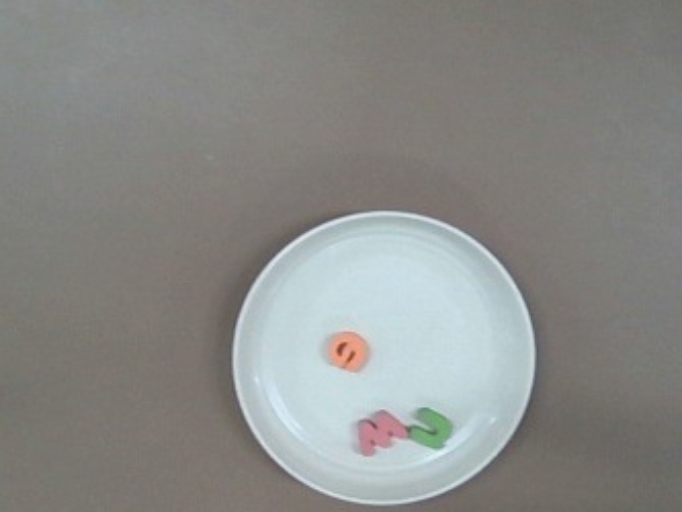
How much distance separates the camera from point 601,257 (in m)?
0.534

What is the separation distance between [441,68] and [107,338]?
0.290 m

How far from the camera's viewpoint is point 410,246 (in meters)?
0.524

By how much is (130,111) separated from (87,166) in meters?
0.047

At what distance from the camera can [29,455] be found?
1.829ft

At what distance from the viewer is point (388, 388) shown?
1.765 feet

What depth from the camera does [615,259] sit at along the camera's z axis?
534mm

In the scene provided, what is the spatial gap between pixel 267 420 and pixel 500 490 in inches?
6.80

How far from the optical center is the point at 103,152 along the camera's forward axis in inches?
21.15

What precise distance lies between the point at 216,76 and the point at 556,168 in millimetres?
231

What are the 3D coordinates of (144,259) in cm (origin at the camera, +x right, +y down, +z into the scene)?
(-13.4, 0.3, 54.3)

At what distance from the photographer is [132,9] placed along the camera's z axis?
1.735 ft

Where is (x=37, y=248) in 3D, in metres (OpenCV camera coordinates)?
(-0.208, -0.004, 0.544)

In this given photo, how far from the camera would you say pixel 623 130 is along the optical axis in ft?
1.729

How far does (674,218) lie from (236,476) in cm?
34.8

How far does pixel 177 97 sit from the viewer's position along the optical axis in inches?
20.97

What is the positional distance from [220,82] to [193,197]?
0.077 m

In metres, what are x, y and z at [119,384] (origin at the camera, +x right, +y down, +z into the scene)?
(-0.156, 0.091, 0.551)
